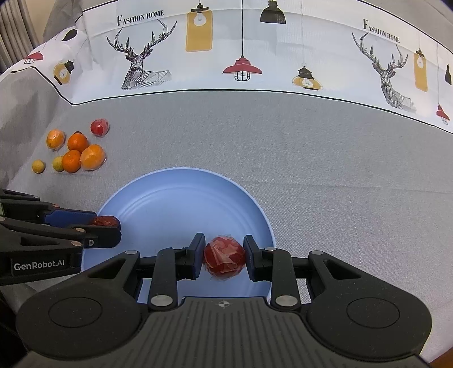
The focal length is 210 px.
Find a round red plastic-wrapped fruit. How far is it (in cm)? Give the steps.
Position in the image: (224, 258)
Opposite edges: (209, 242), (239, 272)
Size in the image = sqrt((239 - 209)^2 + (272 - 242)^2) = 42 px
Real size: about 2.7 cm
Depth = focal length * real size / size in the image = 210 * 2.7 / 42 = 13.5 cm
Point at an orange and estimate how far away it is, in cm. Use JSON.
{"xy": [71, 158], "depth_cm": 26.8}
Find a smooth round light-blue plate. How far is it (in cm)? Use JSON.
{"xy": [161, 210], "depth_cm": 23.9}
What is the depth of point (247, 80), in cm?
38.4
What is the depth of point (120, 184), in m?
0.266
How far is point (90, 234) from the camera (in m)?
0.137
